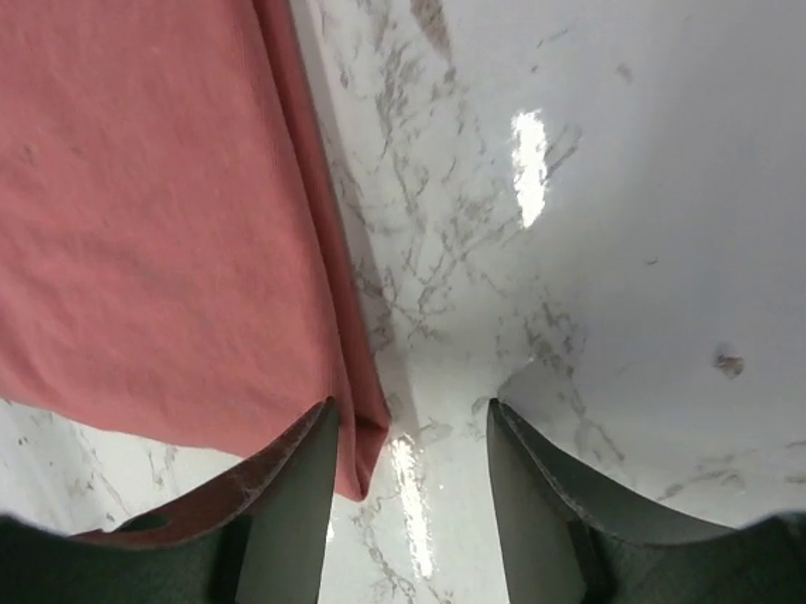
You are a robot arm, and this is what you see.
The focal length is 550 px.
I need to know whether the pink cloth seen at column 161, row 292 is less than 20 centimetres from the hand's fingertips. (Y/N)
Y

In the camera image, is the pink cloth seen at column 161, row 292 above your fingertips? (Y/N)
Y

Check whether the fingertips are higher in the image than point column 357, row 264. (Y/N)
N

